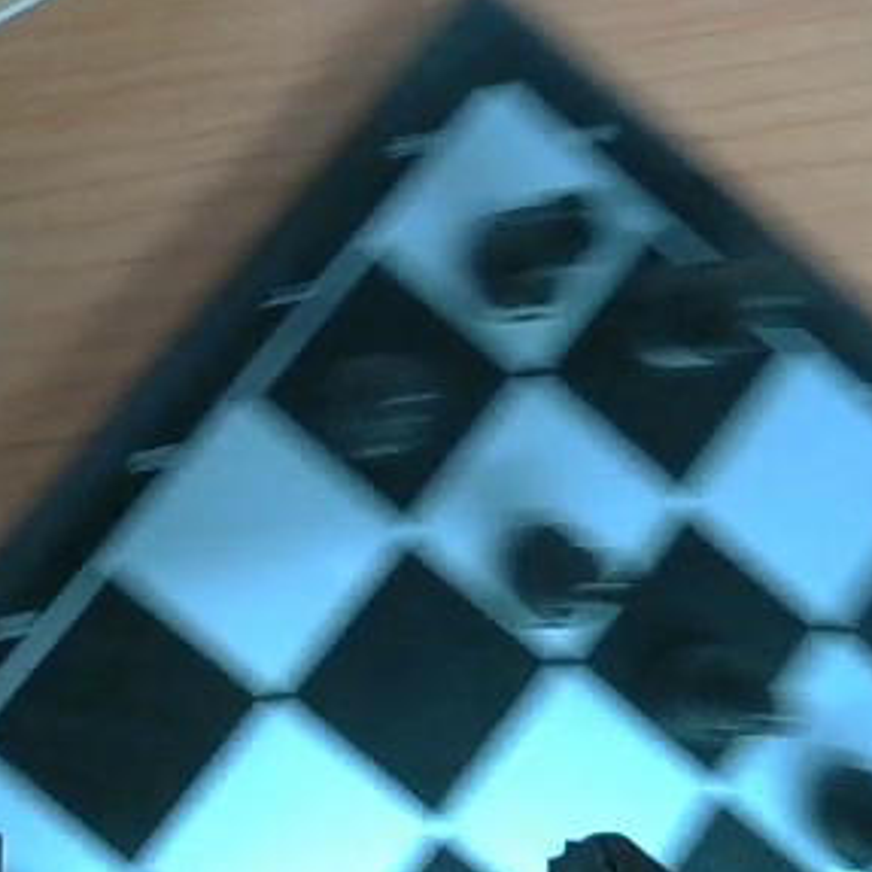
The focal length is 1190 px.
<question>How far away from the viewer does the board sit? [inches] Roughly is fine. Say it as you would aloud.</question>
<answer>seven inches</answer>
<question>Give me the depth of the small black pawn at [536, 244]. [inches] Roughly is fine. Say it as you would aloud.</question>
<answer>seven inches</answer>
